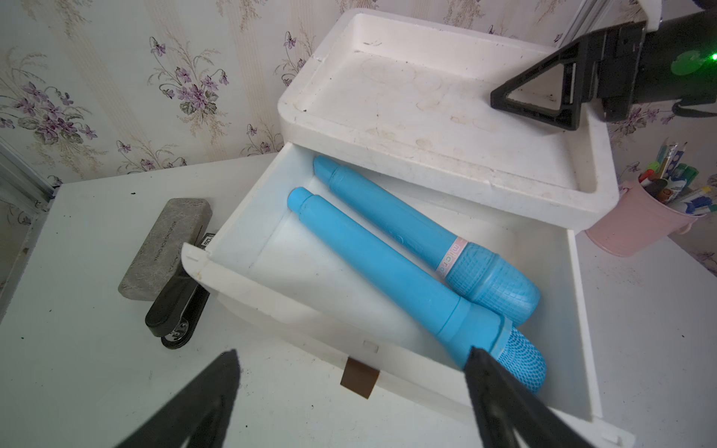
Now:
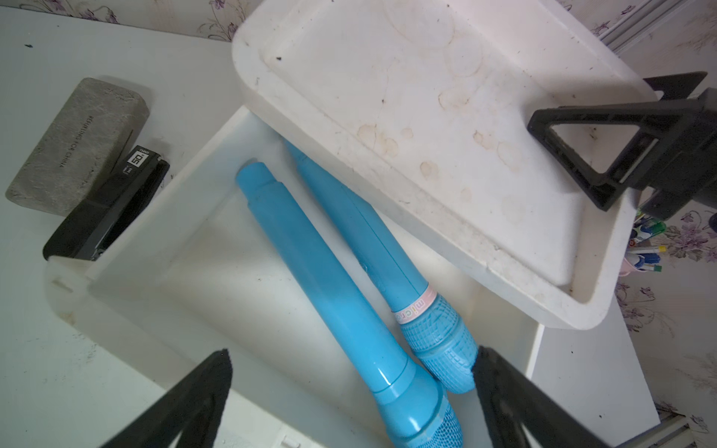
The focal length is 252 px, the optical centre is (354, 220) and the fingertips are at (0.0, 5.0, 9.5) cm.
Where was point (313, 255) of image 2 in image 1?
[355, 236]
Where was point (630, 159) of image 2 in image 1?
[568, 86]
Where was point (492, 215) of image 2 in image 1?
[485, 158]
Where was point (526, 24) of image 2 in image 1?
[462, 50]
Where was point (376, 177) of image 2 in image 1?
[384, 148]
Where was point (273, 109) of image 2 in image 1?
[307, 130]
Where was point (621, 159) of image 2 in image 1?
[564, 90]
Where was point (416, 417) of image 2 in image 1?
[484, 335]
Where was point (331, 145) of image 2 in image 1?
[348, 138]
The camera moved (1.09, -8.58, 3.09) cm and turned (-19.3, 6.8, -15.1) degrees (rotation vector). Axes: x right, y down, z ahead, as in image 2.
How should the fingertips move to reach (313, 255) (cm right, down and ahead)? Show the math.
Same point in image 1: (355, 236)
Lens distortion: small
Without the rotation = (355, 236) rotated by (19.3, -6.8, 15.1) degrees = (332, 146)
Parallax in y = 146 - 255 = -109 px
Pixels from centre = 146 - 220 = -74 px
Depth = (focal length × move down - pixels from centre × move ahead) / parallax = (252 × (-8.58) - (-74) × 3.09) / (-109) = (-2162.16 - (-228.66)) / (-109) = -1933.5 / (-109) = 17.7 cm
Right of the camera ≈ -2.9 cm
Down from the camera ≈ 2.3 cm
Offset = (right, down, depth) - fingertips = (-2.9, 2.3, 17.7) - (0.0, 5.0, 9.5) = (-2.9, -2.7, 8.2) cm
Would the fingertips close on that exact spot? no
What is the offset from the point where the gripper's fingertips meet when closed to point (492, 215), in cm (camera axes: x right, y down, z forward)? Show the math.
Same point in image 1: (485, 158)
Lens distortion: small
Without the rotation = (485, 158) rotated by (19.3, -6.8, 15.1) degrees = (486, 102)
Parallax in y = 102 - 215 = -113 px
Pixels from centre = 102 - 220 = -118 px
Depth = (focal length × move down - pixels from centre × move ahead) / parallax = (252 × (-8.58) - (-118) × 3.09) / (-113) = (-2162.16 - (-364.62)) / (-113) = -1797.54 / (-113) = 15.9 cm
Right of the camera = (x - centre x) × depth / focal length = (492 - 354) × 15.9 / 252 = 8.7 cm
Down from the camera = (y - centre y) × depth / focal length = (215 - 220) × 15.9 / 252 = -0.3 cm
Offset = (right, down, depth) - fingertips = (8.7, -0.3, 15.9) - (0.0, 5.0, 9.5) = (8.7, -5.3, 6.4) cm
Would the fingertips close on that exact spot? no
